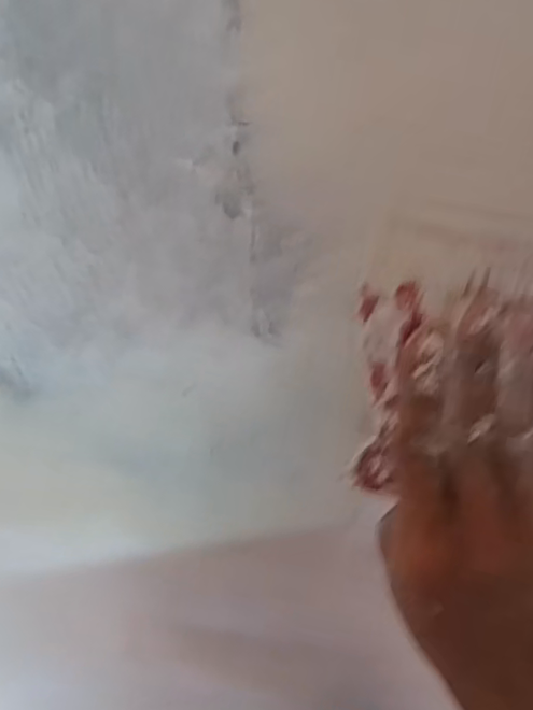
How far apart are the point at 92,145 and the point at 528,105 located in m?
0.130

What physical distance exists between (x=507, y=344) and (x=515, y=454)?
1.56 inches

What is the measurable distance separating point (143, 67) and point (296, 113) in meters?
0.044

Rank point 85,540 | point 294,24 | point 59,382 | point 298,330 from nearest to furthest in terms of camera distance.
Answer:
point 294,24, point 298,330, point 59,382, point 85,540

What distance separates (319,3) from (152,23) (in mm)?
45

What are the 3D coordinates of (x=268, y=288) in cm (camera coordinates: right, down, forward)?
(0.2, -2.2, 26.0)

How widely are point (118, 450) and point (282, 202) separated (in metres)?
0.164

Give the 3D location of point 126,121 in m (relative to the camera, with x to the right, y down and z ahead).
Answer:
(-0.041, -0.067, 0.224)

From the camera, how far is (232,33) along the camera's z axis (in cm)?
20.2

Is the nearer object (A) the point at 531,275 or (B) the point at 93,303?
(A) the point at 531,275

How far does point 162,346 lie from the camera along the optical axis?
0.289 m

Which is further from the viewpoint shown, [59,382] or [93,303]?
[59,382]

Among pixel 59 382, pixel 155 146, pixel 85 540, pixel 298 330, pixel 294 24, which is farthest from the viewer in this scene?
pixel 85 540

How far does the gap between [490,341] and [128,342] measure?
14.3cm

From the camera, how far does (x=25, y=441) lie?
1.115 ft

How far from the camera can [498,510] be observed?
0.756 ft

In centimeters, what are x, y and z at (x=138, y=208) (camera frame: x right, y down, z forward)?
(-4.2, -4.6, 24.4)

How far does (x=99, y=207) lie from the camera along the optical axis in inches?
9.61

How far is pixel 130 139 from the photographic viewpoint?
0.748ft

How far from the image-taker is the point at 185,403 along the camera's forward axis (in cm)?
31.3

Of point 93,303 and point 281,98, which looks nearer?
point 281,98

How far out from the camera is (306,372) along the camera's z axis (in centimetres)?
28.8

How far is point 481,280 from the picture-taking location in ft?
0.795
